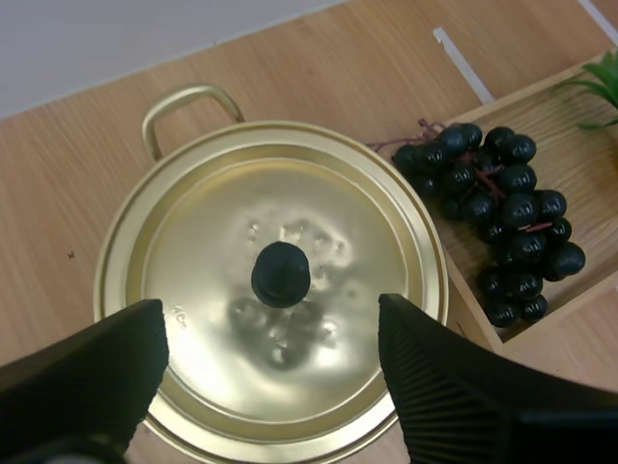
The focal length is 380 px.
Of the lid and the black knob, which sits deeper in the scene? the lid
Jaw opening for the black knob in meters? 0.025 meters
